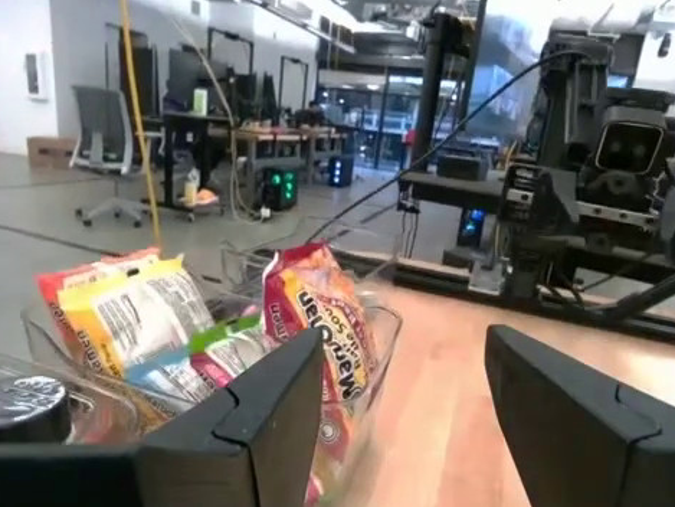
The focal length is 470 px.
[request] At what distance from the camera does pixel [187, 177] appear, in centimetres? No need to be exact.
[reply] 443
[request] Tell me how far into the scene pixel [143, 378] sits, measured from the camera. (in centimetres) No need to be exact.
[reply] 34
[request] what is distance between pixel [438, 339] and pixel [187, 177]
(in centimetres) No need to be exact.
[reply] 421
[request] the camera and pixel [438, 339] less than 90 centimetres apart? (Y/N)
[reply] Y
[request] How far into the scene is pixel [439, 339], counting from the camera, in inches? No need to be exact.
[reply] 24
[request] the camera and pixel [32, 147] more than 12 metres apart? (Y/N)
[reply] N
